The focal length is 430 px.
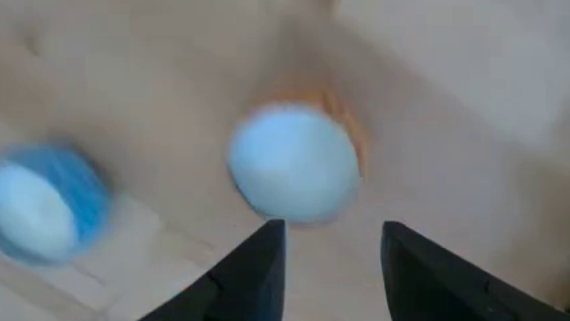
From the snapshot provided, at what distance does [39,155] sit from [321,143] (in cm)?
14.3

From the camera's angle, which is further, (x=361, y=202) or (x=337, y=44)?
(x=361, y=202)

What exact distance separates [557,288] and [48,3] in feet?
0.966

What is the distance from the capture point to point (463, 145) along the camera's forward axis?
20.0 centimetres

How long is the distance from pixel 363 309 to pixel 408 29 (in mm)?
155

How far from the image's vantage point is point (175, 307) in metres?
0.064

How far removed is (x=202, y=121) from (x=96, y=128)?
60 millimetres

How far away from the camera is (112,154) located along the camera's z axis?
23.6 centimetres

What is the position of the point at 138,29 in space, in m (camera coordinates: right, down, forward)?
(-0.070, -0.062, 0.208)

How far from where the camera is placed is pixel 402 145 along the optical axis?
0.674 feet

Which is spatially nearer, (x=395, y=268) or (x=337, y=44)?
(x=395, y=268)

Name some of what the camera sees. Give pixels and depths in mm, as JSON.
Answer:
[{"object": "white candle holder", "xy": [293, 163], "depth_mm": 183}]

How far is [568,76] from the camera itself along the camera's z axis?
181 millimetres

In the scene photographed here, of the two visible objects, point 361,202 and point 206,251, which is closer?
point 361,202

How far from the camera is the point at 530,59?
0.596 feet

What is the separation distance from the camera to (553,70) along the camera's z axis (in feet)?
0.596

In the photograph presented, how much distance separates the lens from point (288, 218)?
194 mm

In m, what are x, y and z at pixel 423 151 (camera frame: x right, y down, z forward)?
(0.067, -0.004, 0.205)
